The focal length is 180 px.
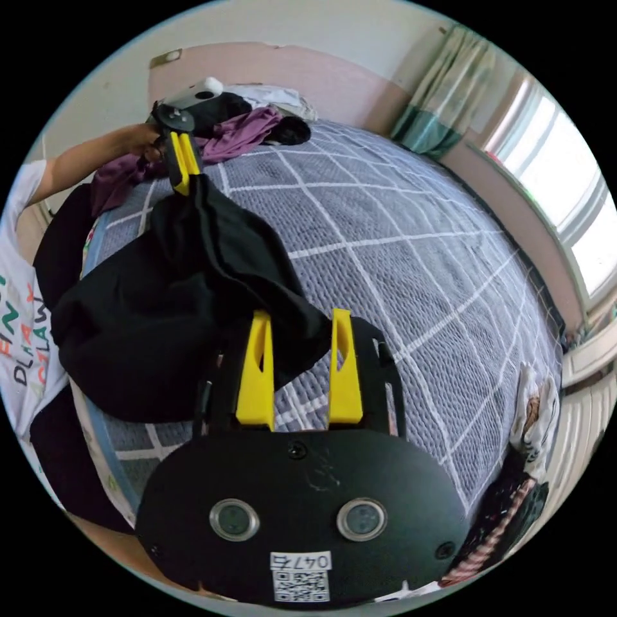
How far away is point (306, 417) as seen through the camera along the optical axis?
0.180 metres

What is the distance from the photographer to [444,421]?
20.1cm

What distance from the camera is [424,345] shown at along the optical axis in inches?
9.86

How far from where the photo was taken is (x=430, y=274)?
1.086ft

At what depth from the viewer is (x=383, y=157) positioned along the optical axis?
62.9 centimetres

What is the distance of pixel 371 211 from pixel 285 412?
1.393 ft

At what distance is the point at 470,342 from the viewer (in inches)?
10.84

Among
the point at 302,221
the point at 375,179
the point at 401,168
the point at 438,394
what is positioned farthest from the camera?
the point at 401,168

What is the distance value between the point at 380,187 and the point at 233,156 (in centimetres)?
42.6

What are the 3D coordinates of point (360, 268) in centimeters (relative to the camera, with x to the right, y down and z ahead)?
(8.4, -7.0, 28.3)

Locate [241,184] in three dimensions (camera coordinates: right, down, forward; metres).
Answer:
(-0.142, -0.268, 0.312)

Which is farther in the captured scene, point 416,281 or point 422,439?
point 416,281

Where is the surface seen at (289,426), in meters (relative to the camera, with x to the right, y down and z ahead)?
(-0.021, 0.124, 0.172)

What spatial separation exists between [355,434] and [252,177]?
464 mm

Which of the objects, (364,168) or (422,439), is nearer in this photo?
(422,439)

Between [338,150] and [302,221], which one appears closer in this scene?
[302,221]

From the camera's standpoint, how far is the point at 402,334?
251 mm

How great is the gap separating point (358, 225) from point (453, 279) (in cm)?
26.5

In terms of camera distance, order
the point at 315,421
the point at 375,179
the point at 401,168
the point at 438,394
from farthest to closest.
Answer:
the point at 401,168 > the point at 375,179 > the point at 438,394 > the point at 315,421

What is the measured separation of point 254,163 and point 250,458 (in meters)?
0.541

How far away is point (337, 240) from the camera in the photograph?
298 millimetres

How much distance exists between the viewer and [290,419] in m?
0.176

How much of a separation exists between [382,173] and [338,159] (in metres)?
0.170
